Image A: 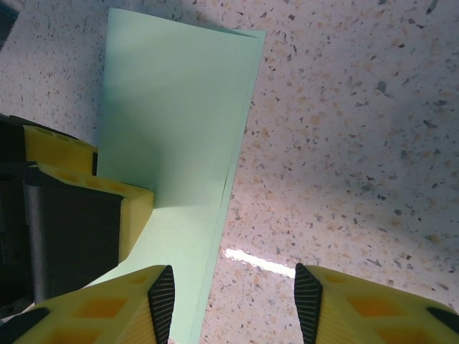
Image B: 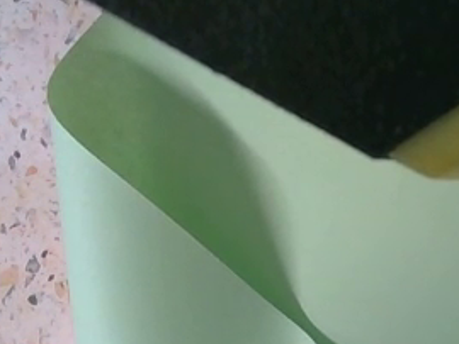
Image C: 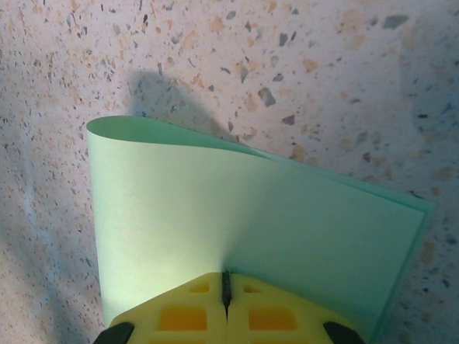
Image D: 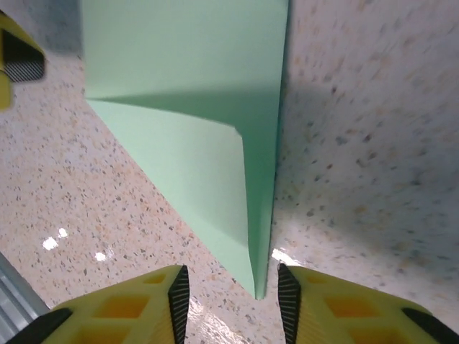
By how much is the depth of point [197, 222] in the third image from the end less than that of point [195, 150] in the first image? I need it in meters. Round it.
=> 0.05
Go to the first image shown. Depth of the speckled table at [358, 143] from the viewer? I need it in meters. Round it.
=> 0.11
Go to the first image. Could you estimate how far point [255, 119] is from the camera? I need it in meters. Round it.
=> 0.13
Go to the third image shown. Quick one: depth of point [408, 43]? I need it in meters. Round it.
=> 0.05
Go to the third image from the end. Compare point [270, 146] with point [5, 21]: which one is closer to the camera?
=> point [270, 146]
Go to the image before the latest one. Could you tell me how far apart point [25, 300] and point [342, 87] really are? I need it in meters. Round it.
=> 0.27
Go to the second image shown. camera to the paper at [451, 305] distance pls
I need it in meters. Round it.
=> 0.09
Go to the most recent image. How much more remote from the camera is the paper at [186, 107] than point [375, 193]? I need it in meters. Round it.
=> 0.04
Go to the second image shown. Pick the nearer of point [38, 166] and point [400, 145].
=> point [400, 145]
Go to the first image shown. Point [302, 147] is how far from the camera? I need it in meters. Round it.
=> 0.12
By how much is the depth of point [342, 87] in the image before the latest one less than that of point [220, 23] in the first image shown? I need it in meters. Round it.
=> 0.08
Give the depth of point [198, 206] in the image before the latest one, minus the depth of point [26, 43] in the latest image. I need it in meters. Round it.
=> -0.06
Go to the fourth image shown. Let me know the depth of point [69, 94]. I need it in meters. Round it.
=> 0.20
